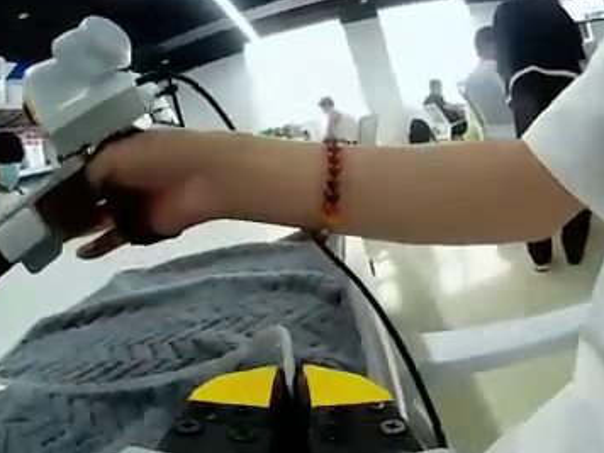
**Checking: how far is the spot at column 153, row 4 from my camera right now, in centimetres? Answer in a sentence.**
Relative to the camera, the spot at column 153, row 4 sits at a depth of 319.9 centimetres.

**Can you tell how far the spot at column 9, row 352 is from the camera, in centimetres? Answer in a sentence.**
In camera coordinates, the spot at column 9, row 352 has a depth of 24.6 centimetres.

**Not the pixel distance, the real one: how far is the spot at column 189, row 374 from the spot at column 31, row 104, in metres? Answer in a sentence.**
The spot at column 189, row 374 and the spot at column 31, row 104 sit about 0.179 metres from each other.

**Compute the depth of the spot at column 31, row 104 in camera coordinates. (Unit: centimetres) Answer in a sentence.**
The estimated depth of the spot at column 31, row 104 from the camera is 15.6 centimetres.

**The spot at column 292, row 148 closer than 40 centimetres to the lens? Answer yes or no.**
yes

